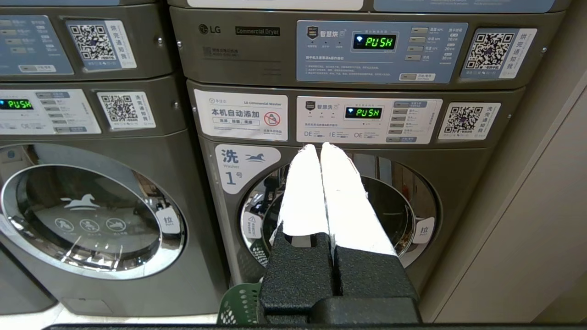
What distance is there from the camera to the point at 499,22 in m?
0.48

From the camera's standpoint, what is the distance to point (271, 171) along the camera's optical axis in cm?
69.4

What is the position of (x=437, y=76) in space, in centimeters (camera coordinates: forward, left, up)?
(53.8, -25.9, 16.1)

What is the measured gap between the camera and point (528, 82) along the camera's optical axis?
1.854 ft

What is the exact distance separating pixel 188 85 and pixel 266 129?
17.8 cm

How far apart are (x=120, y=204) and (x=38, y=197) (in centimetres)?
21.3

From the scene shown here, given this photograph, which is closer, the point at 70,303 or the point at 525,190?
the point at 525,190

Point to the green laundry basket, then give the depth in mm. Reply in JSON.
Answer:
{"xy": [238, 309], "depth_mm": 988}

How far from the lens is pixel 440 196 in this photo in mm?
750

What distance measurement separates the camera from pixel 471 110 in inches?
23.13

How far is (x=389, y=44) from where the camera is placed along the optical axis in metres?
0.50

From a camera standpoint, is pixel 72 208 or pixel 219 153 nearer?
pixel 219 153

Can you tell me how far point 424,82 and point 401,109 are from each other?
0.208ft

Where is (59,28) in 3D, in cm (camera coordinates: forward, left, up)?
(52.2, 41.4, 24.2)

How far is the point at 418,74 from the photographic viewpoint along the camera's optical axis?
536 millimetres

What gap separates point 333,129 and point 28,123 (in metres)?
0.65

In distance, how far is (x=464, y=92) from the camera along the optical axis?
0.56 m

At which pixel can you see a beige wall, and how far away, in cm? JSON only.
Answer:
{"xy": [541, 220], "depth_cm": 76.3}

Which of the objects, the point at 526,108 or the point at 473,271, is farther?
the point at 473,271
